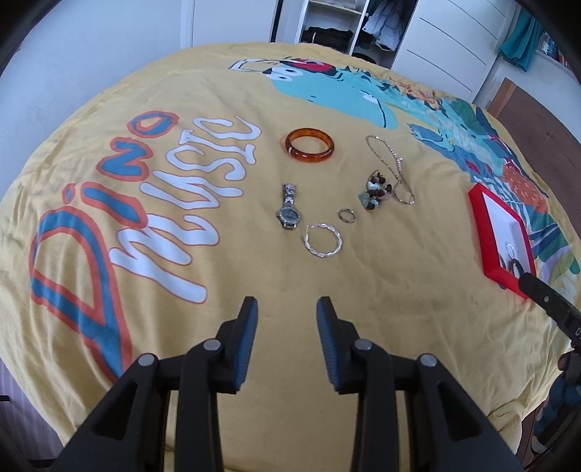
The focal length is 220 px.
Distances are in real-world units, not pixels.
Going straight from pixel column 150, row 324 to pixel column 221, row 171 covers 0.186 metres.
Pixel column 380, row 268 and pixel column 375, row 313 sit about 0.051 metres from each other.
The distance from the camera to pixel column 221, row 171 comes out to 0.249 metres.
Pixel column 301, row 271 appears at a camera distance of 0.205 metres.
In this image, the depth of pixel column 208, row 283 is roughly 0.177 metres.
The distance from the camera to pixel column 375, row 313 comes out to 0.195 metres.
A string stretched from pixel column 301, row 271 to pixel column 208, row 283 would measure 0.084 metres.
